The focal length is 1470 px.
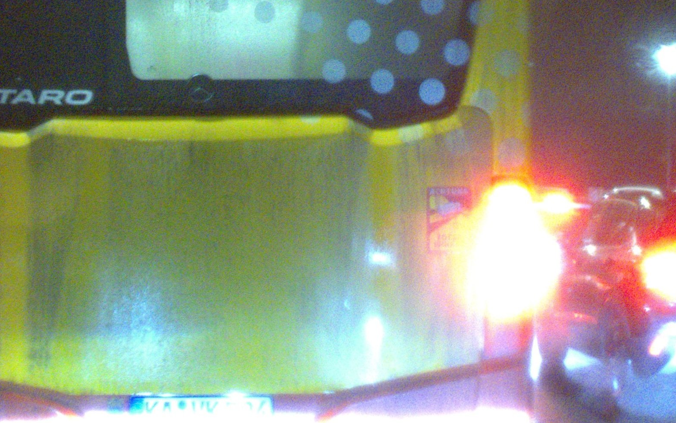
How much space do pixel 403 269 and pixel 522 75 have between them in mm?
833

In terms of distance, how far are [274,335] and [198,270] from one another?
1.19 ft

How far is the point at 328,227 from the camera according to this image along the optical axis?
5393 millimetres

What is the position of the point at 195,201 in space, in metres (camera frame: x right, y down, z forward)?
(-0.52, -0.03, 5.35)

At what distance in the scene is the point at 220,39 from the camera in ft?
17.5

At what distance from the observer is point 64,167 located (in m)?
5.33

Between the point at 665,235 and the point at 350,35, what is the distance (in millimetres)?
5315

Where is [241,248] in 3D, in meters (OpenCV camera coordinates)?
(-0.35, 0.13, 5.38)

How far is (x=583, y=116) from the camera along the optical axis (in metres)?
5.36

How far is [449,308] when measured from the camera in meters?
5.39

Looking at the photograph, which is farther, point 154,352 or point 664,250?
point 664,250

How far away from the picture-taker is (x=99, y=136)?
5.35 meters

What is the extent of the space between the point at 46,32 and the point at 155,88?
0.45 meters

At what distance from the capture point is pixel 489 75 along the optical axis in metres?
5.44

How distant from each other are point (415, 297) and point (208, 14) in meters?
1.27

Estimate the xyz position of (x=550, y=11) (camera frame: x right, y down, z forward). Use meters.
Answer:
(0.77, -0.72, 5.39)

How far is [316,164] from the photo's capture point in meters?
5.36

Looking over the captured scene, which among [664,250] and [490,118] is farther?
[664,250]

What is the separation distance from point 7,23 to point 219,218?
104cm

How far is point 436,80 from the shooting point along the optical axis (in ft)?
17.7
